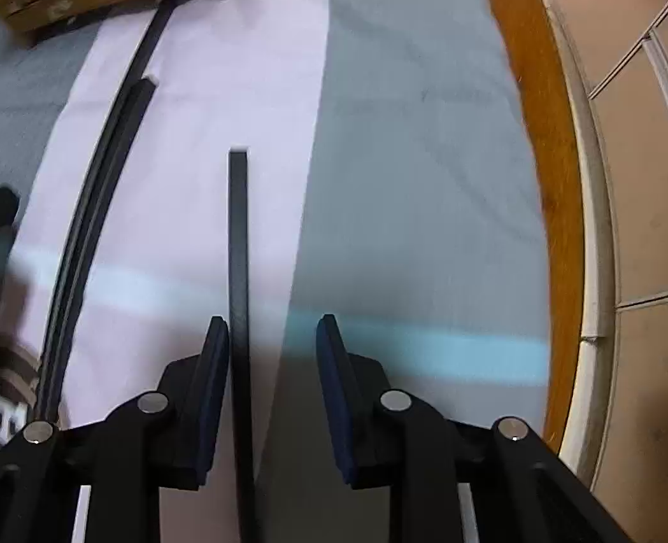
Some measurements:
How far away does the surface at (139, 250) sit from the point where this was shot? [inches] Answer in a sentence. The surface at (139, 250) appears at a camera distance of 5.4 inches.
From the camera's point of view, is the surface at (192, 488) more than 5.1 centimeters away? Yes
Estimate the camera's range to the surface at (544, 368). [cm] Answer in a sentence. The surface at (544, 368) has a depth from the camera of 12.7 centimeters.
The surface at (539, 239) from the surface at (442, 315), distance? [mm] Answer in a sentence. Going straight from the surface at (539, 239) to the surface at (442, 315) covers 51 millimeters.
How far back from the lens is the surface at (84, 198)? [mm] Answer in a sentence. Seen from the camera, the surface at (84, 198) lies at a depth of 138 millimeters.
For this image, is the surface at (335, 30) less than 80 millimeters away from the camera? No
